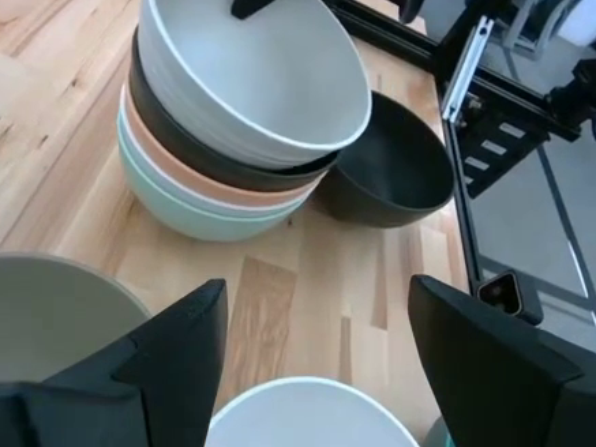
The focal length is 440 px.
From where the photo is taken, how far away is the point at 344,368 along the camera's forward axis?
34.3 cm

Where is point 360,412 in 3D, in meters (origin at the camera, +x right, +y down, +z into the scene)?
(0.035, 0.107, 0.253)

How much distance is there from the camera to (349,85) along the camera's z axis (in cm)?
29.9

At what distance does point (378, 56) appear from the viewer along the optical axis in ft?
2.18

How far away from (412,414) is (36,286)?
28.0 cm

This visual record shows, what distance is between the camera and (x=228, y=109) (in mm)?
211

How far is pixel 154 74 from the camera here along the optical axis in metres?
0.22

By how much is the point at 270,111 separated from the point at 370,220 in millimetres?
138

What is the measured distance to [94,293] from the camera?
8.93 inches

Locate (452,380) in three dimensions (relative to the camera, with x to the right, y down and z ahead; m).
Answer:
(0.030, 0.030, 0.087)

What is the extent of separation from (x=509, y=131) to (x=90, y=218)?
68.5 cm

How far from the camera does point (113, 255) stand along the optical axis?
313 millimetres

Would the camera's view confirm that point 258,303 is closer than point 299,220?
Yes

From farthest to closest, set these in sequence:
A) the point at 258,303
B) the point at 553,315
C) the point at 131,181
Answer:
the point at 553,315
the point at 258,303
the point at 131,181

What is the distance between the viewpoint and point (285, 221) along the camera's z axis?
1.318ft

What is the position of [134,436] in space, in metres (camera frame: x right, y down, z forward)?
(-0.021, 0.027, 0.055)

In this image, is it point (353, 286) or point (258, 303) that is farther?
point (353, 286)

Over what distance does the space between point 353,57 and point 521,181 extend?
214.4cm

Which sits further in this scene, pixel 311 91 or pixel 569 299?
pixel 569 299

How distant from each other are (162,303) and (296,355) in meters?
0.11

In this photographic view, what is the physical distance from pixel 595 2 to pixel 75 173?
4375 mm

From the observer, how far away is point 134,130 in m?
0.25

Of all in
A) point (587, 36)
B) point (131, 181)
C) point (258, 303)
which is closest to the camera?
point (131, 181)
